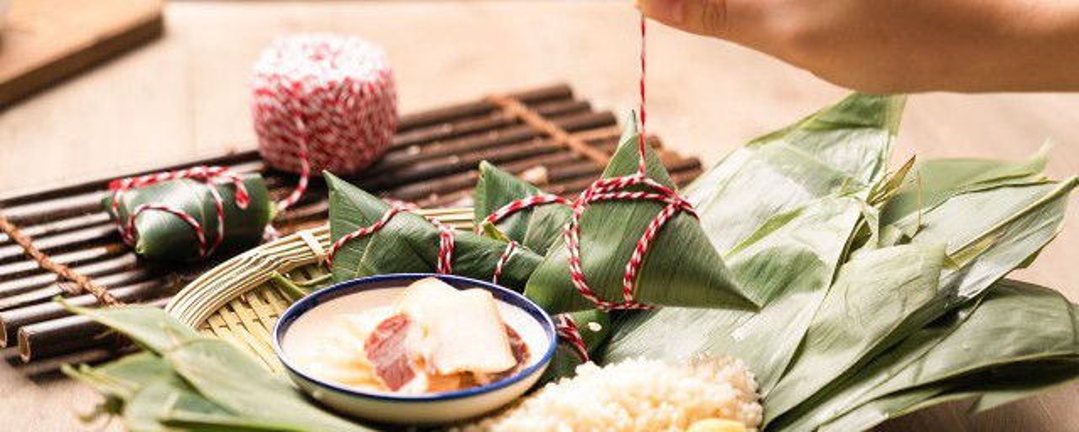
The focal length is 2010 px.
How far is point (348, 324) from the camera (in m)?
0.855
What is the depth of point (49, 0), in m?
1.402
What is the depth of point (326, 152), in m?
1.158
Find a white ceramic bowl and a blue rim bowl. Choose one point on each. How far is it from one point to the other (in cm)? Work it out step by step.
White ceramic bowl: pixel (429, 402), depth: about 79.6 cm
Blue rim bowl: pixel (398, 284), depth: about 89.3 cm
Offset across the image: about 4.7 cm
Depth offset = 89.3 - 79.6 = 9.7 cm
Straight-line distance = sqrt(offset across the image^2 + depth offset^2) = sqrt(4.7^2 + 9.7^2) = 10.8 cm
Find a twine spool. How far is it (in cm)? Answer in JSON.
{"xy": [322, 105], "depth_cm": 112.8}
